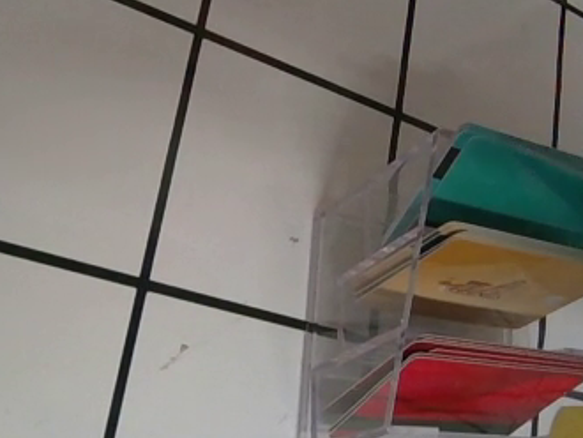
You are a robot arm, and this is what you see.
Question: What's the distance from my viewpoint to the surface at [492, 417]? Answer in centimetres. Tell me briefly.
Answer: The range from the camera to the surface at [492, 417] is 28.6cm.

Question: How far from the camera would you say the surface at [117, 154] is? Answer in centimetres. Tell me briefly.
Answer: From where the picture was taken, the surface at [117, 154] is about 24.2cm away.

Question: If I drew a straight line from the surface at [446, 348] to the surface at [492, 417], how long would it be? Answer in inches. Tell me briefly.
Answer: The segment joining the surface at [446, 348] and the surface at [492, 417] has a length of 2.3in.

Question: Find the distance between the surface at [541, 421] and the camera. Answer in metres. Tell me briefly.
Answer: In this image, the depth of the surface at [541, 421] is roughly 0.340m.

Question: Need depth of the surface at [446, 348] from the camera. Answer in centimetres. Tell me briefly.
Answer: The depth of the surface at [446, 348] is 24.6cm.

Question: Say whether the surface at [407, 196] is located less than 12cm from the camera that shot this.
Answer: No

